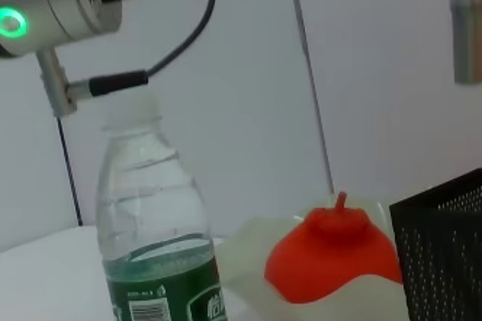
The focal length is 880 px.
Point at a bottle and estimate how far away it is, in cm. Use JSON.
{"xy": [154, 237], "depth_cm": 44.9}
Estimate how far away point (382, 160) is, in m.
0.667
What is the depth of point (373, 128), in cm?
66.7
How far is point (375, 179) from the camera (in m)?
0.675
